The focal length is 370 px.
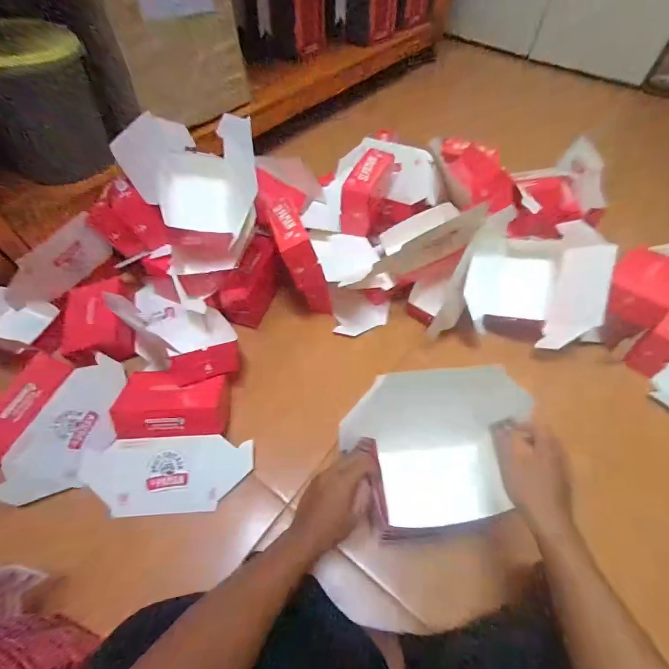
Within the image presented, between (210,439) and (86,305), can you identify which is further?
(86,305)

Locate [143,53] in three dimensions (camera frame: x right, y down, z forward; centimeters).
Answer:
(-47.7, -69.9, 91.6)

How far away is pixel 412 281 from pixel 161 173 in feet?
1.872

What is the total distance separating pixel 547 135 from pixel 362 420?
7.625ft

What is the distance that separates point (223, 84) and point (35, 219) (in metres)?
0.654

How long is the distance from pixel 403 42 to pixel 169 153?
151.2 centimetres

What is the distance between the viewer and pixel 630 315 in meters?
0.735

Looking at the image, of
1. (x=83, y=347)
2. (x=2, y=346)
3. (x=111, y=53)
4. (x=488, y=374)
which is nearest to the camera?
(x=488, y=374)

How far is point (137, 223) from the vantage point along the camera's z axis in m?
0.822

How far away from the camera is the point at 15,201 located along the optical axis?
0.790 meters

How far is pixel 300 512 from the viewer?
477 millimetres

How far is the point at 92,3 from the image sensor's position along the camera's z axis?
794mm

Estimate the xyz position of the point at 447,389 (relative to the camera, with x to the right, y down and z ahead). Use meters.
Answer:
(0.175, 0.085, 0.569)

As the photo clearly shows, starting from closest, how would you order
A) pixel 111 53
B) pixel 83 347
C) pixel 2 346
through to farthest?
pixel 2 346 < pixel 83 347 < pixel 111 53

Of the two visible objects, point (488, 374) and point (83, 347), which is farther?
point (83, 347)

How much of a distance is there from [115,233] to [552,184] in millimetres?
1114

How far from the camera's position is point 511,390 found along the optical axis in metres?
0.560

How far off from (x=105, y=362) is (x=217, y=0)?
1.017 m

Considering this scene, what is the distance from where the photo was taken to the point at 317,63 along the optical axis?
154.6cm

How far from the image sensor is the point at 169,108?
3.386 ft

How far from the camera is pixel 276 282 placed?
0.863 meters

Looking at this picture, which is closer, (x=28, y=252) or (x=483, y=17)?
(x=28, y=252)

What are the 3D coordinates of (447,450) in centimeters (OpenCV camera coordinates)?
(17.3, 17.8, 56.4)
